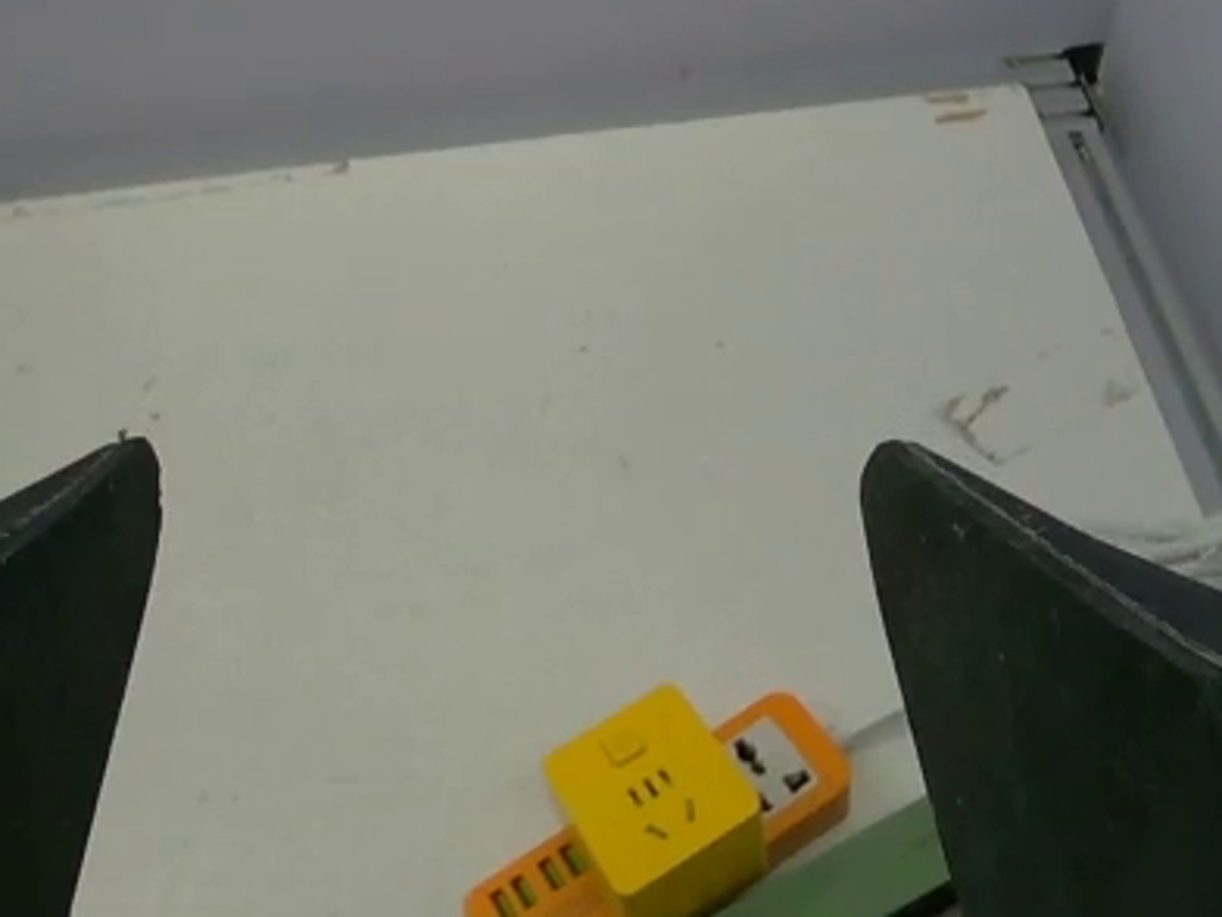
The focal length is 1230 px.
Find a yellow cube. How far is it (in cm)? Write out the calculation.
Pixel: (653, 790)
Endpoints: (608, 721), (717, 907)
Span in pixels = √((717 - 608)² + (907 - 721)²) = 216 px
Physical span ≈ 7.6 cm
Depth = focal length × physical span / span in pixels = 1230 × 7.6 / 216 = 43.3 cm
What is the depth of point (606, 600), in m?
0.578
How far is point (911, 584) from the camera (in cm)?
13.1
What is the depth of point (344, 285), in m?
0.746
